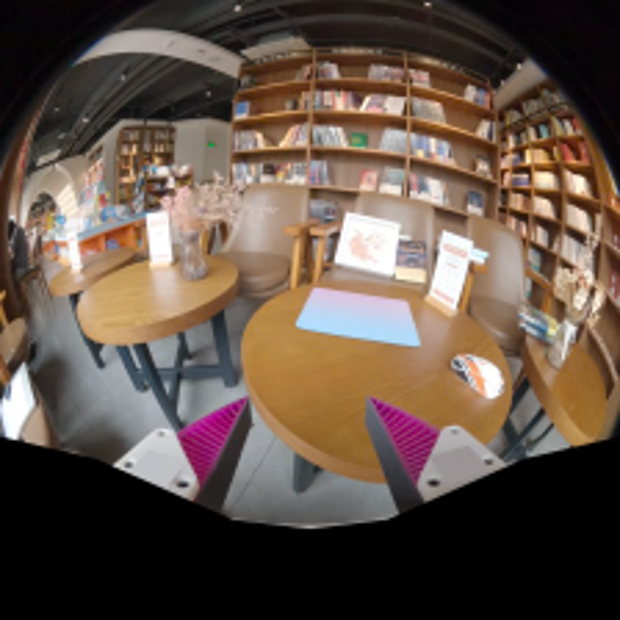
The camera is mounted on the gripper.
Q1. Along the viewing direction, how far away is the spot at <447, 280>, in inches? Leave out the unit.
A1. 23.3

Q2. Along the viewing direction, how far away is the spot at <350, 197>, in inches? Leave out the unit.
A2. 84.9

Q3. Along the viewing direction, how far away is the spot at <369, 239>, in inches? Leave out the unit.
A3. 45.1

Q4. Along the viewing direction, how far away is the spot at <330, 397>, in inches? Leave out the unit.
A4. 13.5

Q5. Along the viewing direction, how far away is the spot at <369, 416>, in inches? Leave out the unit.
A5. 5.5

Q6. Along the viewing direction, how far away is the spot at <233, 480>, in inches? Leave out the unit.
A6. 24.8

